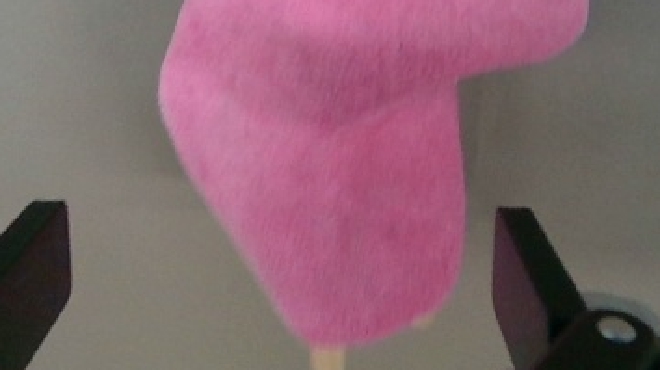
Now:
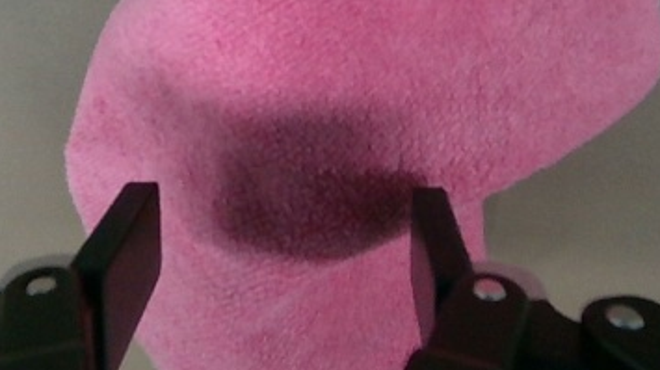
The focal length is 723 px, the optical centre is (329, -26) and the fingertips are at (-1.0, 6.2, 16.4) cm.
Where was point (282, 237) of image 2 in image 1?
[324, 95]
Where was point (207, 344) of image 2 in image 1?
[267, 183]
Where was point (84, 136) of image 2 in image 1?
[178, 54]
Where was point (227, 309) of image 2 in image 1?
[283, 153]
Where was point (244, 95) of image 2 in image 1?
out of view
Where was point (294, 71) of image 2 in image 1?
out of view
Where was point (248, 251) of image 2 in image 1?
[300, 108]
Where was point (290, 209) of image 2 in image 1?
[330, 74]
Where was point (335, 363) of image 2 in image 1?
[355, 204]
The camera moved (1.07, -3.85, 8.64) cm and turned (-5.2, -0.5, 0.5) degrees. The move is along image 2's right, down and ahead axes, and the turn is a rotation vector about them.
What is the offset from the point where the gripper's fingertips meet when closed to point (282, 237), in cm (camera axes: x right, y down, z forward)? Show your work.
In image 1: (324, 95)
Lens distortion: small
Without the rotation = (324, 95) rotated by (5.2, 0.5, -0.5) degrees = (331, 28)
Disparity in y = 28 - 237 = -209 px
Pixels from centre = 28 - (-26) = 54 px
Depth = (focal length * move down - pixels from centre * move ahead) / disparity = (723 * (-3.85) - 54 * 8.64) / (-209) = (-2783.55 - 466.56) / (-209) = -3250.11 / (-209) = 15.6 cm
Right of the camera = (x - centre x) * depth / focal length = (282 - 329) * 15.6 / 723 = -1.0 cm
Down from the camera = (y - centre y) * depth / focal length = (237 - (-26)) * 15.6 / 723 = 5.7 cm
From the fingertips = (right, down, depth) - fingertips = (-1.0, 5.7, 15.6) - (-1.0, 6.2, 16.4) = (0.0, -0.5, -0.8) cm
Would closing now pinch that exact spot? yes
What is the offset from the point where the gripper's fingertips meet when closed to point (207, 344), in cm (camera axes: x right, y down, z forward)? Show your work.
In image 1: (267, 183)
Lens distortion: small
Without the rotation = (267, 183) rotated by (5.2, 0.5, -0.5) degrees = (276, 114)
Disparity in y = 114 - 344 = -230 px
Pixels from centre = 114 - (-26) = 140 px
Depth = (focal length * move down - pixels from centre * move ahead) / disparity = (723 * (-3.85) - 140 * 8.64) / (-230) = (-2783.55 - 1209.6) / (-230) = -3993.15 / (-230) = 17.4 cm
Right of the camera = (x - centre x) * depth / focal length = (207 - 329) * 17.4 / 723 = -2.9 cm
Down from the camera = (y - centre y) * depth / focal length = (344 - (-26)) * 17.4 / 723 = 8.9 cm
From the fingertips = (right, down, depth) - fingertips = (-2.9, 8.9, 17.4) - (-1.0, 6.2, 16.4) = (-1.9, 2.7, 1.0) cm
Would closing now pinch that exact spot? no
